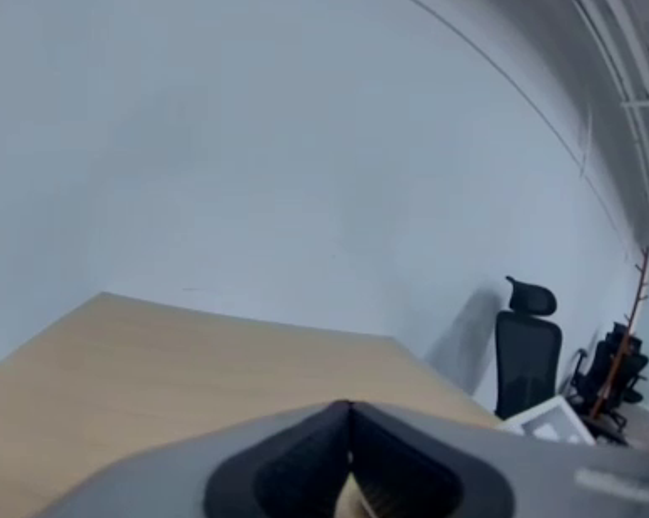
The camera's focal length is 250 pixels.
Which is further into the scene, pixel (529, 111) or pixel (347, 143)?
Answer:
pixel (529, 111)
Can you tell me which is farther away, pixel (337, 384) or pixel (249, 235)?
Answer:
pixel (249, 235)
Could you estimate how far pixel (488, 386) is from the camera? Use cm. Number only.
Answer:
121.8
